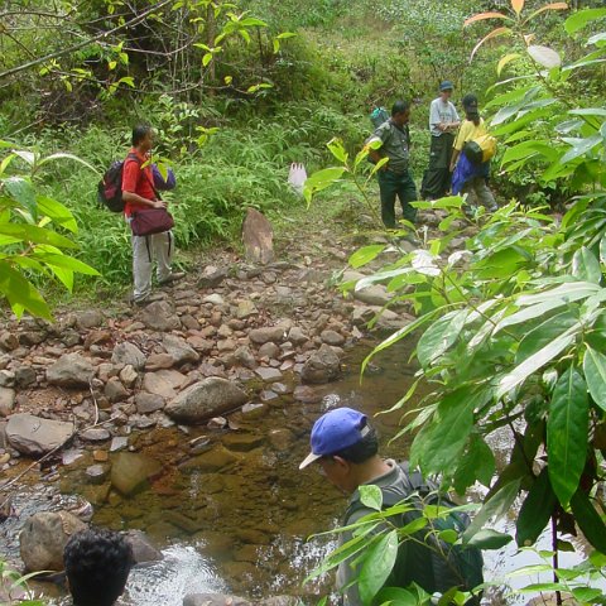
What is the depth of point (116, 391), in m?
6.422
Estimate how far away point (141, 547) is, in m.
4.680
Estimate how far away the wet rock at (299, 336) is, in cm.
744.5
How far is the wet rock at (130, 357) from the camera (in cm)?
677.0
